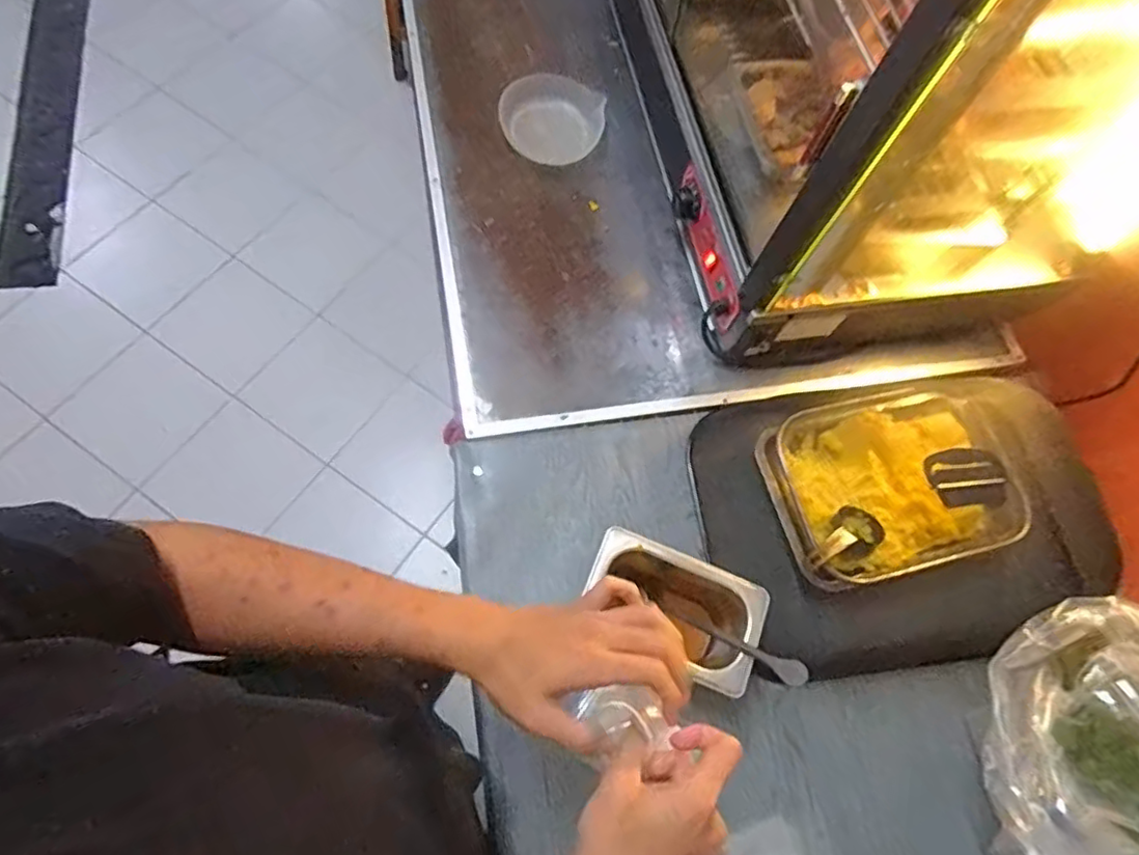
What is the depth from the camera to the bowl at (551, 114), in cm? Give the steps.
Edges: (498, 119), (606, 119)
Real size parallel to the image plane ≈ 16.4 cm
Size in pixels = 606 - 498 = 108 px
Focal length ≈ 650 px
Depth = focal length · real size / size in pixels = 650 · 16.4 / 108 = 98.7 cm
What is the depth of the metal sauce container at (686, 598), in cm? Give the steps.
Edges: (588, 575), (758, 646)
Real size parallel to the image plane ≈ 19.6 cm
Size in pixels = √((758 - 588)² + (646 - 575)²) = 184 px
Depth = focal length · real size / size in pixels = 650 · 19.6 / 184 = 69.2 cm
